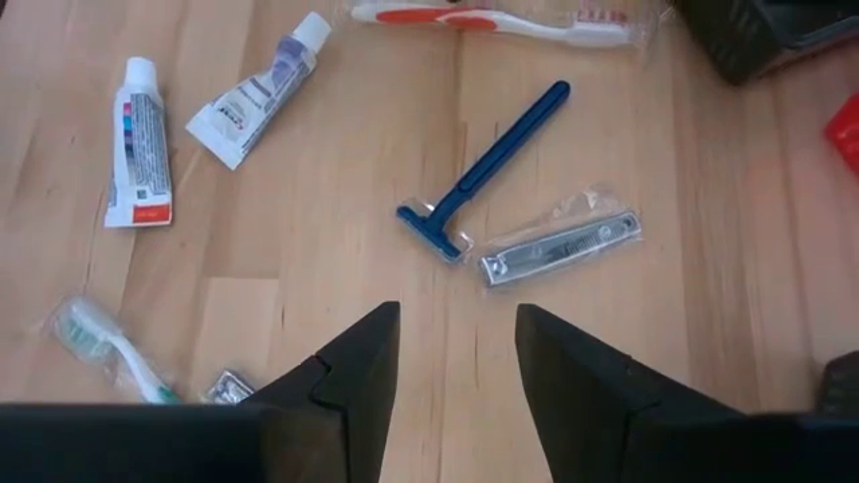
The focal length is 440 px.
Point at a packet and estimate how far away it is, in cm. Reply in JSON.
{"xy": [561, 247], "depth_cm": 20.6}
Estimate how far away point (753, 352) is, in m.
0.19
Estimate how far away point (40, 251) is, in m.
0.26
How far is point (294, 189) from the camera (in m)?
0.24
